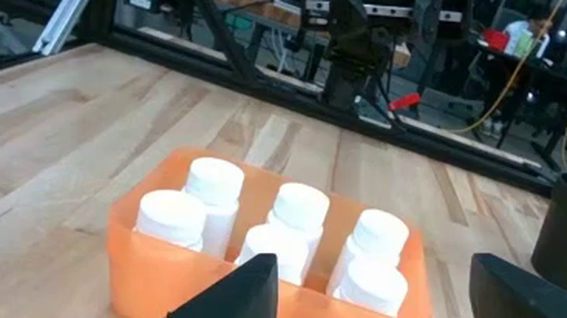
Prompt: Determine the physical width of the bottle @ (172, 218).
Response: Around 3.4 centimeters across.

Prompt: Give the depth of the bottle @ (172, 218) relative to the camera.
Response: 26.0 centimeters, roughly.

